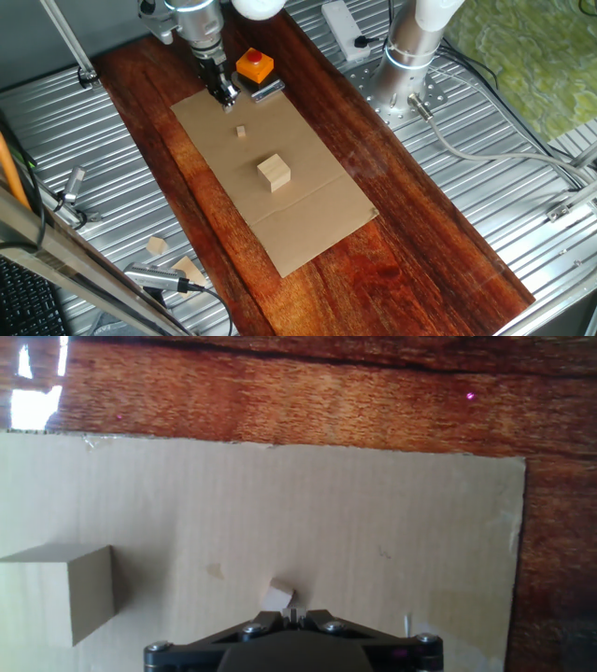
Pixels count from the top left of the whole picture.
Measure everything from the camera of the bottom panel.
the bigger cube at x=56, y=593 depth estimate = 291 mm
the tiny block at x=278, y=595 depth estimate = 329 mm
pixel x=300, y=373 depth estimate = 334 mm
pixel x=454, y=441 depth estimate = 333 mm
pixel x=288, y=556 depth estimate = 342 mm
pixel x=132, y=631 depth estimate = 354 mm
